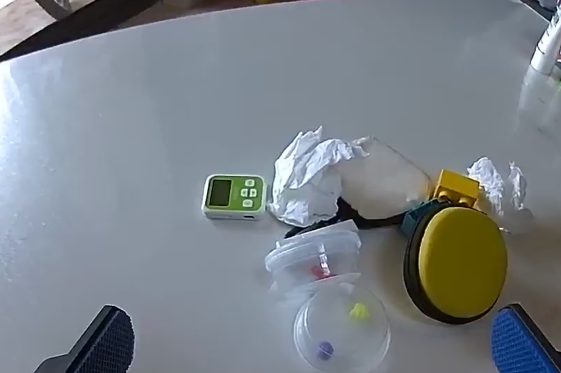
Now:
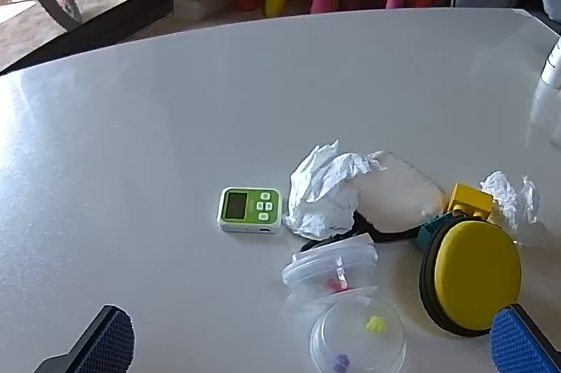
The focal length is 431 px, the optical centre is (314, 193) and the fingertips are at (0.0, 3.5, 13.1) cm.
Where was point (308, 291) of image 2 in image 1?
[290, 279]
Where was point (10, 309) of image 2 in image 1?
out of view
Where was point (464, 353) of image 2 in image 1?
[449, 340]
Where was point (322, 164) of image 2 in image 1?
[306, 150]
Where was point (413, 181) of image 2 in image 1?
[398, 167]
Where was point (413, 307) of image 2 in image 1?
[397, 294]
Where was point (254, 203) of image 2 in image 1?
[238, 190]
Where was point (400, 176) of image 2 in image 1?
[384, 162]
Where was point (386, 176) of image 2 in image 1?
[370, 162]
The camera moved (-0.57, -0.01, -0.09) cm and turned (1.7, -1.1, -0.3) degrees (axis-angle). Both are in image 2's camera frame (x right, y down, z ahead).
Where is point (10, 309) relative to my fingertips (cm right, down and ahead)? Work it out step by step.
Match in image 1: out of view, so can't triangulate
Depth ≈ 25.0 cm
Right of the camera ≈ -22.3 cm
Down from the camera ≈ 8.6 cm
From the fingertips = (right, down, depth) - fingertips = (-22.3, 8.6, 25.0) - (0.0, 3.5, 13.1) = (-22.3, 5.1, 11.9) cm
If I closed now, would that point be between the fingertips? no
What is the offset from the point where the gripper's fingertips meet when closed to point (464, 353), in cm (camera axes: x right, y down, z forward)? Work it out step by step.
Match in image 1: (449, 340)
Lens distortion: too large to triangulate
Depth ≈ 26.0 cm
Right of the camera ≈ 10.0 cm
Down from the camera ≈ 10.7 cm
From the fingertips = (right, down, depth) - fingertips = (10.0, 10.7, 26.0) - (0.0, 3.5, 13.1) = (10.0, 7.2, 12.9) cm
If I closed now, would that point be between the fingertips? no
